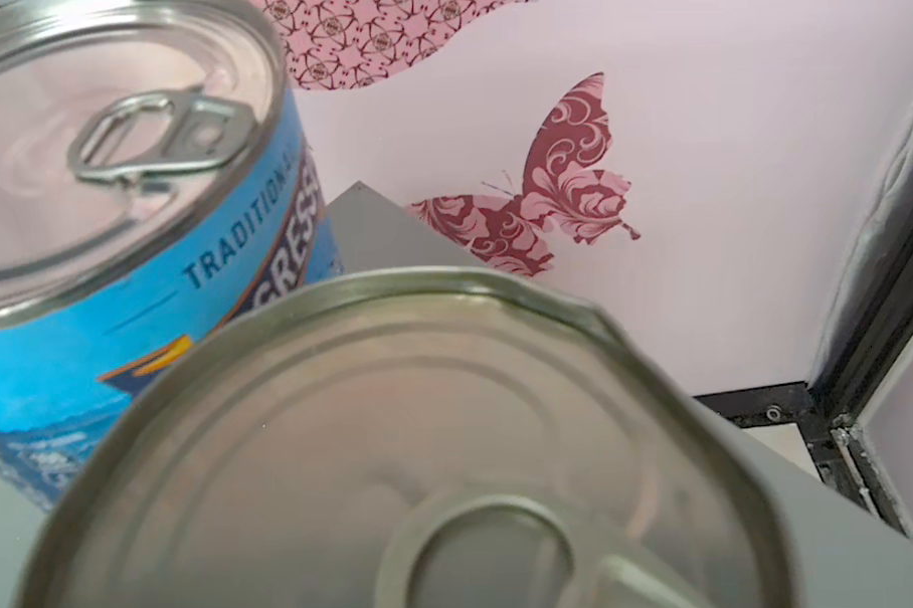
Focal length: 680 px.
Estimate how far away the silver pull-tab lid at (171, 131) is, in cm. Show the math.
True size ~ 3.2 cm
Endpoints: (68, 149), (255, 118)
Apparent size = sqrt((255 - 68)**2 + (149 - 118)**2) = 190 px
Distance from the camera = focal length * true size / apparent size = 680 * 3.2 / 190 = 11.5 cm
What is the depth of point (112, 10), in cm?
13.7
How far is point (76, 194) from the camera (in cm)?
10.5
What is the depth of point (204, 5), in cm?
13.4
